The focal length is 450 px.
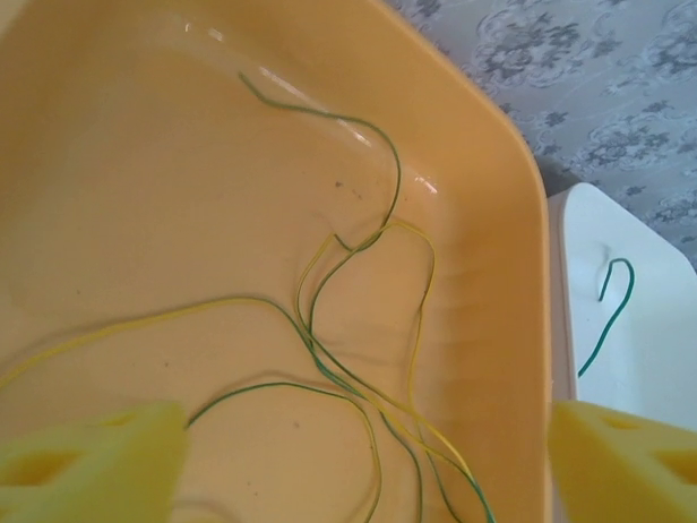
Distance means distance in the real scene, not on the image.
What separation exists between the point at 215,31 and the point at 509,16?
142mm

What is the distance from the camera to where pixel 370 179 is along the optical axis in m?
0.264

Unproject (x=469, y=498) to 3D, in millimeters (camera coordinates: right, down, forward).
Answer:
(60, 117, 218)

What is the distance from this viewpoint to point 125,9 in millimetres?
169

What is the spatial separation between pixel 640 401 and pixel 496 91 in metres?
0.330

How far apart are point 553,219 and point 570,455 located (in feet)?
0.659

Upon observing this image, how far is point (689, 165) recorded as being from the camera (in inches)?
11.87

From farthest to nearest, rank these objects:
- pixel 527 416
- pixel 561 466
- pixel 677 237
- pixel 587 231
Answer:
pixel 677 237, pixel 587 231, pixel 527 416, pixel 561 466

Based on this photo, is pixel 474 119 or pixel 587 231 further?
pixel 587 231

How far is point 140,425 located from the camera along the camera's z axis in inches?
3.12

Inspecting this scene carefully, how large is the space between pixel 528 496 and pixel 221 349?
6.02 inches

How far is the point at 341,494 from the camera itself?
8.20 inches

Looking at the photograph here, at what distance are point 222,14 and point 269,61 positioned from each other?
30 millimetres

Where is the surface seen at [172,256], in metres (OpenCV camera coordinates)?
(-0.073, -0.002, 0.184)

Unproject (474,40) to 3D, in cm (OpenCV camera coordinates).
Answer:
(6.6, -11.6, 23.0)

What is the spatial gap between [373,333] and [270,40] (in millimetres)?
156

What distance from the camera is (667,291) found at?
1.318ft

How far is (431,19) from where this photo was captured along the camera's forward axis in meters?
0.221

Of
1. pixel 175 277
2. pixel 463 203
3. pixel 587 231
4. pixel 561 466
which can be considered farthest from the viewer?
pixel 587 231

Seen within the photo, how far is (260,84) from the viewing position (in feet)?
0.737

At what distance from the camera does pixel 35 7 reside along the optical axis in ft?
0.387

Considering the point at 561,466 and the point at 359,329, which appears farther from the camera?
the point at 359,329
